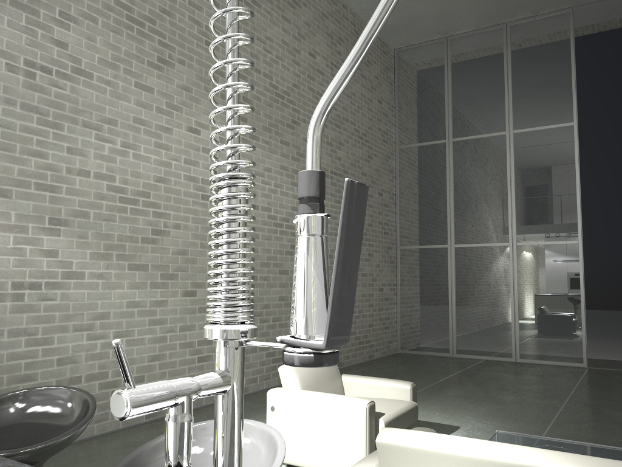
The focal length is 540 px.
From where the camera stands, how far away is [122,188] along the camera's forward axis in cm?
498

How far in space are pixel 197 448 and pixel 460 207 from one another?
29.3 ft

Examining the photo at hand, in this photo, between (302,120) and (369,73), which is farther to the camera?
(369,73)

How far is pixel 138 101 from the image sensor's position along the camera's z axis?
5.19m

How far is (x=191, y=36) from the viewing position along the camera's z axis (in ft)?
19.2

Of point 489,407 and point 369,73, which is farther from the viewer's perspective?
point 369,73

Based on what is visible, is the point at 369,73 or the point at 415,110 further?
the point at 415,110

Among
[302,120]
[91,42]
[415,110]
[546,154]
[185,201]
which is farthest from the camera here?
[415,110]

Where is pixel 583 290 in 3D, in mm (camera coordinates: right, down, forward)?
(4398, 917, 8697)

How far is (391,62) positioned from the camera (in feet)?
35.0

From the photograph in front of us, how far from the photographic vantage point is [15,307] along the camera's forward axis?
409 cm

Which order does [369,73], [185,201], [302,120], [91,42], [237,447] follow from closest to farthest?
1. [237,447]
2. [91,42]
3. [185,201]
4. [302,120]
5. [369,73]

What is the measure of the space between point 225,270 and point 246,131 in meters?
0.11

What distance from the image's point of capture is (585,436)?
4725mm

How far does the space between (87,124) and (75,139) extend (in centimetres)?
20

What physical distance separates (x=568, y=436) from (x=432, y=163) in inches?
249

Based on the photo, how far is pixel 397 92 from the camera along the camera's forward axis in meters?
10.7

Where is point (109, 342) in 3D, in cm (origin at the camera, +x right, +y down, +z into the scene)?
(-179, 97, 479)

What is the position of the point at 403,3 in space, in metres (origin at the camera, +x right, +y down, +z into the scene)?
(1.55, -3.86, 9.06)

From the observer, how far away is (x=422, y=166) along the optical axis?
10.3m

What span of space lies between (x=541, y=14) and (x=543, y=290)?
4.77m

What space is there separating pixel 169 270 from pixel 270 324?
186cm

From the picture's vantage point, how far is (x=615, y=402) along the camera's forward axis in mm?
6061
